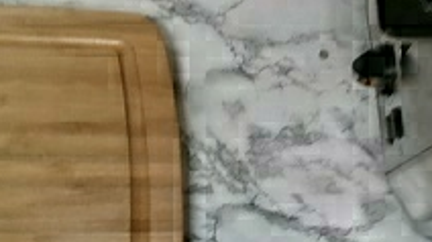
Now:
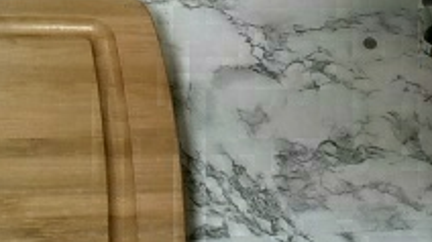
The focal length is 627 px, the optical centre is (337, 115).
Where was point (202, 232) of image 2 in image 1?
[194, 189]
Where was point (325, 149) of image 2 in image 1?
[284, 134]
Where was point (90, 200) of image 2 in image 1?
[117, 166]
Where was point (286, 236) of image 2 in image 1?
[253, 194]
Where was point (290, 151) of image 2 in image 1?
[259, 134]
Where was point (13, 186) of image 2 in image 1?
[65, 154]
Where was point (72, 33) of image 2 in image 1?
[104, 45]
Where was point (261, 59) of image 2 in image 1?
[241, 65]
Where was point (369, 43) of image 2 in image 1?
[323, 54]
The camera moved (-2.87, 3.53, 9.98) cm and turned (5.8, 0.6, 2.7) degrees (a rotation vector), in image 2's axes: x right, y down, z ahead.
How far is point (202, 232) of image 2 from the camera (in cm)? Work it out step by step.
In image 1: (194, 189)
Lens distortion: small
With the camera's turn undone = (194, 189) rotated by (-5.8, -0.6, -2.7) degrees = (190, 262)
Shift in y = 262 − 232 = 30 px
Pixels from centre = 262 − 115 = 147 px
Depth = (focal length × move down − pixels from centre × move ahead) ÷ shift = (627 × 3.53 − 147 × 9.98) ÷ 30 = (2213.31 − 1467.06) ÷ 30 = 746.25 ÷ 30 = 24.9 cm
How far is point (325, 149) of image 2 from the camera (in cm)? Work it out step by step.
In image 1: (284, 134)
Lens distortion: small
With the camera's turn undone = (284, 134) rotated by (-5.8, -0.6, -2.7) degrees = (279, 201)
Shift in y = 201 − 149 = 52 px
Pixels from centre = 201 − 115 = 86 px
Depth = (focal length × move down − pixels from centre × move ahead) ÷ shift = (627 × 3.53 − 86 × 9.98) ÷ 52 = (2213.31 − 858.28) ÷ 52 = 1355.03 ÷ 52 = 26.1 cm
